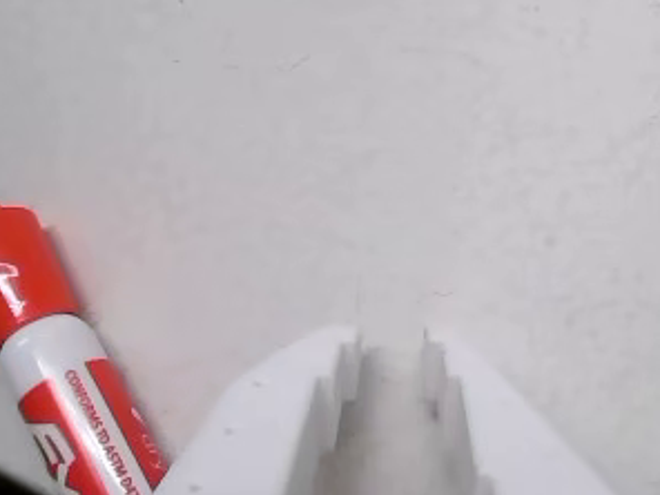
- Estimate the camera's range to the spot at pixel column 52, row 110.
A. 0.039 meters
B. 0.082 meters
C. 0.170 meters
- C.
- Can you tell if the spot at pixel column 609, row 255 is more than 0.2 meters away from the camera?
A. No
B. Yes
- A.
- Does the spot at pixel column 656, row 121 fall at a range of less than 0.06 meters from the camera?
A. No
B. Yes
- A.
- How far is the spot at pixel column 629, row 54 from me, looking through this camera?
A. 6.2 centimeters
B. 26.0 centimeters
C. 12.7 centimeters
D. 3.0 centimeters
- C.
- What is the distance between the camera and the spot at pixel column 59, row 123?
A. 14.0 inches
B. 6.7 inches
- B.
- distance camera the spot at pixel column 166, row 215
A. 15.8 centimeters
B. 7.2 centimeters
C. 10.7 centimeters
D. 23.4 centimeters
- A.
